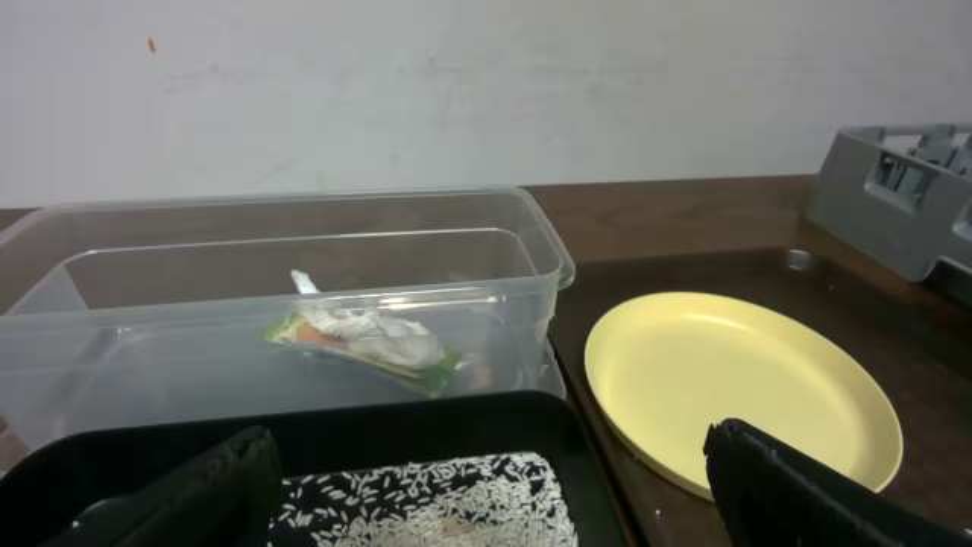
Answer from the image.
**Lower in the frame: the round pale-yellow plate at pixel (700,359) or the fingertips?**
The fingertips.

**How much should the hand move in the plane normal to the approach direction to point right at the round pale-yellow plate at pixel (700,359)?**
Right: 0.151 metres, down: 0.137 metres.

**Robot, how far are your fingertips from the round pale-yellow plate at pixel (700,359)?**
About 0.299 metres.

